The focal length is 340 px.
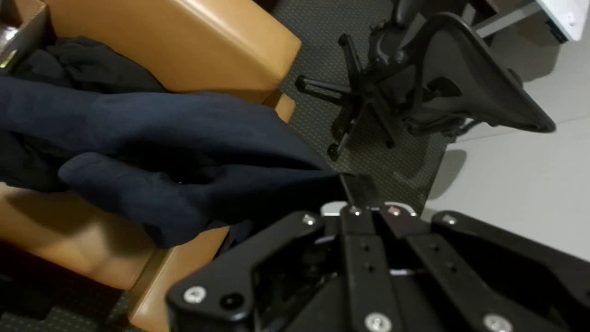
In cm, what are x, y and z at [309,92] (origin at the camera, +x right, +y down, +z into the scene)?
(6.5, -38.4, 175.7)

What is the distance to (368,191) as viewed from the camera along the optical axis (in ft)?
0.485

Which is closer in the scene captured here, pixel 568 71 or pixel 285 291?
pixel 285 291

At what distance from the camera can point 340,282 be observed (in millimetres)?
92

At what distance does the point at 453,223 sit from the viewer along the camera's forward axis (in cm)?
11.7

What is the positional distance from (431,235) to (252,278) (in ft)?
0.183

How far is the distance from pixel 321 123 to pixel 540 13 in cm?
146.8

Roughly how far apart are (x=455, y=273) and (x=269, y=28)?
798 mm

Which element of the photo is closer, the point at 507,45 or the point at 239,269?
the point at 239,269

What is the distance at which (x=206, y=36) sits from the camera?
73.9cm

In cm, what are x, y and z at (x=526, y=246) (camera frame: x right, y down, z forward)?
(7.2, 2.5, 10.5)

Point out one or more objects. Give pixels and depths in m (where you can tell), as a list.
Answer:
- office chair [368, 87]: 1.368 m
- jersey [161, 120]

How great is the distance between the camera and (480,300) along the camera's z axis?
0.245ft

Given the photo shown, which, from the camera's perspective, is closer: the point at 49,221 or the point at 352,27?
the point at 49,221

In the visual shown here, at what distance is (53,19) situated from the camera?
80.0 centimetres

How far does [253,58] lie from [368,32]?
1.371 meters

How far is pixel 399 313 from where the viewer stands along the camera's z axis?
0.236 ft

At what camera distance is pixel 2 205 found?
85.4 cm
